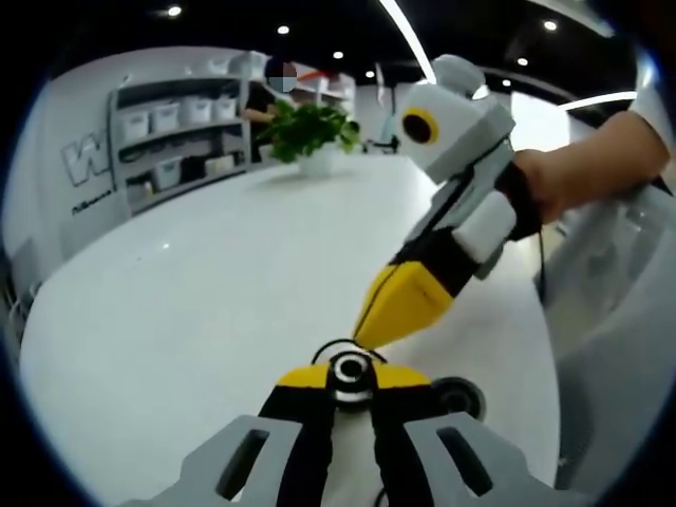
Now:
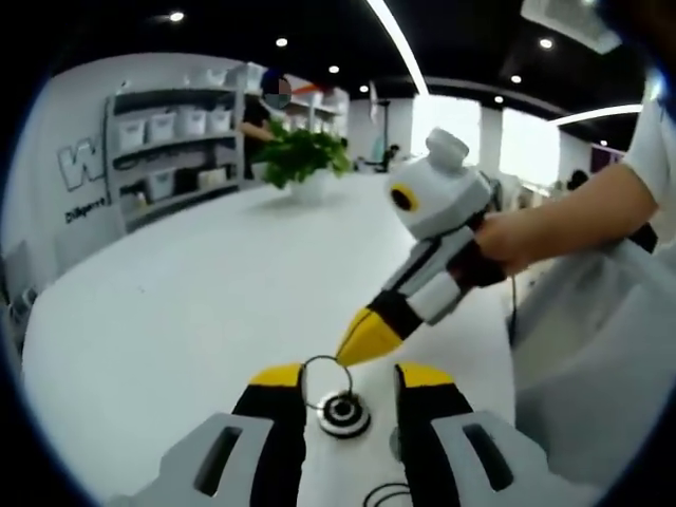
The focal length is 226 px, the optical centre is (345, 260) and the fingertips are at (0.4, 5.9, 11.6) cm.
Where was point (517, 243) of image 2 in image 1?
[554, 177]
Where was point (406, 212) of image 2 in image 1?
[424, 146]
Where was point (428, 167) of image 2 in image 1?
[445, 89]
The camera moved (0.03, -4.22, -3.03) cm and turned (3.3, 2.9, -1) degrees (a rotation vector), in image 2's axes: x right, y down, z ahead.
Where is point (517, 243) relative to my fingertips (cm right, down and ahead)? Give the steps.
Match in image 1: (554, 177)
Lens distortion: too large to triangulate
Estimated depth ≈ 14.8 cm
Right of the camera ≈ 14.3 cm
Down from the camera ≈ -1.4 cm
Offset = (right, down, depth) − fingertips = (14.3, -1.4, 14.8) − (0.4, 5.9, 11.6) = (13.9, -7.3, 3.2) cm
Would closing now pinch that exact spot? no
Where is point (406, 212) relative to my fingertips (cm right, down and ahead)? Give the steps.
Match in image 1: (424, 146)
Lens distortion: too large to triangulate
Estimated depth ≈ 18.2 cm
Right of the camera ≈ 5.1 cm
Down from the camera ≈ -4.0 cm
Offset = (right, down, depth) − fingertips = (5.1, -4.0, 18.2) − (0.4, 5.9, 11.6) = (4.7, -9.9, 6.6) cm
Would closing now pinch that exact spot? no
